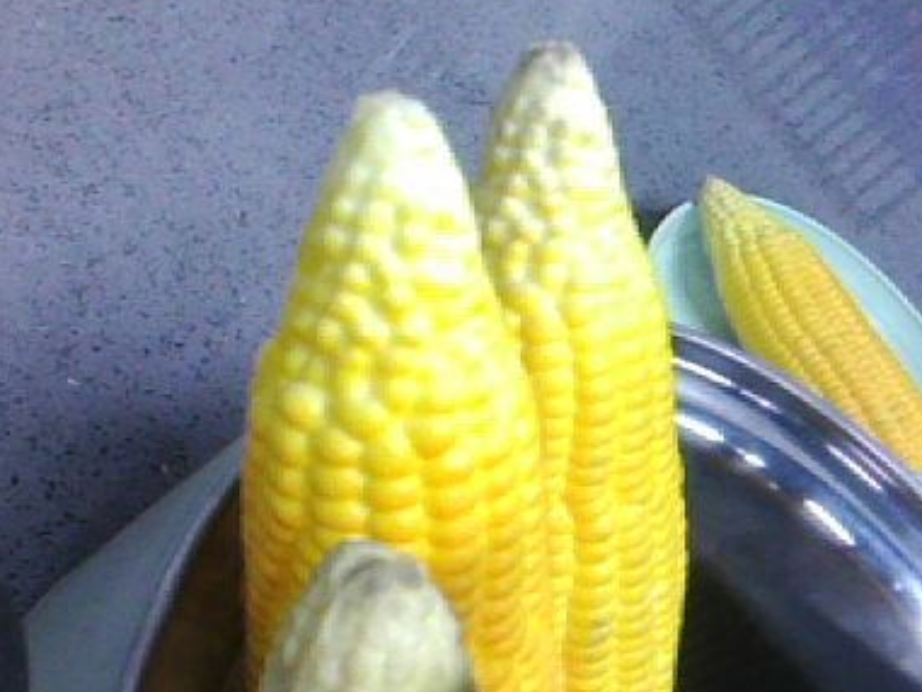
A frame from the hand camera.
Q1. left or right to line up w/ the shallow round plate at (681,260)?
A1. right

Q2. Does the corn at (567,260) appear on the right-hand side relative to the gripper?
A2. Yes

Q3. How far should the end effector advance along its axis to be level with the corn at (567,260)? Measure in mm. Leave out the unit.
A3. 65

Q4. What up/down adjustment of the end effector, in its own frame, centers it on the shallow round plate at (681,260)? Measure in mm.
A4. down by 74

